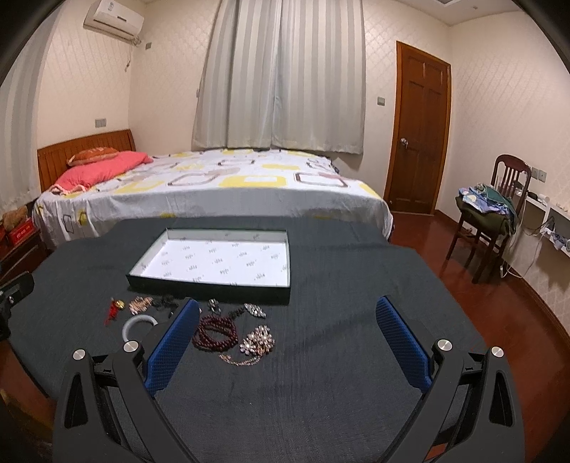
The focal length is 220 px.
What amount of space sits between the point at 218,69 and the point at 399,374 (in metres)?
2.39

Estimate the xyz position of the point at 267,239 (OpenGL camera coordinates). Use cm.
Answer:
(-5.1, -0.2, -54.3)

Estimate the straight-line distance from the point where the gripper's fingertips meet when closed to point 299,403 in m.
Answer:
0.18

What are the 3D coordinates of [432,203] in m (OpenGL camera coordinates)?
(1.848, 0.446, -2.334)

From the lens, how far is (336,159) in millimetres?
2064

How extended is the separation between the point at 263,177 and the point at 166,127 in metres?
1.78

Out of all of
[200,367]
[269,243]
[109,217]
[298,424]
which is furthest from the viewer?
[109,217]

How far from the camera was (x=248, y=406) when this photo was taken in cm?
20.0

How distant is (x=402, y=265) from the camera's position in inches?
18.69

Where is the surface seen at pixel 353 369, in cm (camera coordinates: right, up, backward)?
(9.0, -17.9, -25.0)

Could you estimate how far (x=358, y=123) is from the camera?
1855mm

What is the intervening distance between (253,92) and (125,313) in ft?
6.70

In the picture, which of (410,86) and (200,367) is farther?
(410,86)

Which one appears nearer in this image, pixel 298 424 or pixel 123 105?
pixel 298 424

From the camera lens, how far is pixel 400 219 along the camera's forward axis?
217.6 centimetres

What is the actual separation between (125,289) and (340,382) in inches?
16.94

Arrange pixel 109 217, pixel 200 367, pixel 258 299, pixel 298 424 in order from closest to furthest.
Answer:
pixel 298 424 < pixel 200 367 < pixel 258 299 < pixel 109 217

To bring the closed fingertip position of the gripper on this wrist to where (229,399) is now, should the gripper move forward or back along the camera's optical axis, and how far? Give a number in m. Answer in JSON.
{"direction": "forward", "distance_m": 0.077}

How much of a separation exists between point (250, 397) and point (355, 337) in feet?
0.58

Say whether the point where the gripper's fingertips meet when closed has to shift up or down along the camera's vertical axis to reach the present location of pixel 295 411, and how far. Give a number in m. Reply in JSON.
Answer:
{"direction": "down", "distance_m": 0.167}

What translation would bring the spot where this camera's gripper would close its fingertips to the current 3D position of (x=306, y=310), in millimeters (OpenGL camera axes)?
(31, -84, -224)

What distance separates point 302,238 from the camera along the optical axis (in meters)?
0.59

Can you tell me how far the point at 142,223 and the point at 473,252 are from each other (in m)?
2.40

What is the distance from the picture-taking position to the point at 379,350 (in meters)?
0.28

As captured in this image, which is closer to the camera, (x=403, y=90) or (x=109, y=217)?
(x=109, y=217)

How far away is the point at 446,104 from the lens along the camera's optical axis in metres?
1.72

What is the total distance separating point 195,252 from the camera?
487mm
